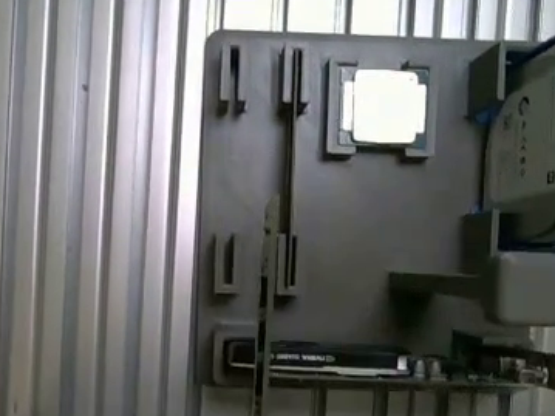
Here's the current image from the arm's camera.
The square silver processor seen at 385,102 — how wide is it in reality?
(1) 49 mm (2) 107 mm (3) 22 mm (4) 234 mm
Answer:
1
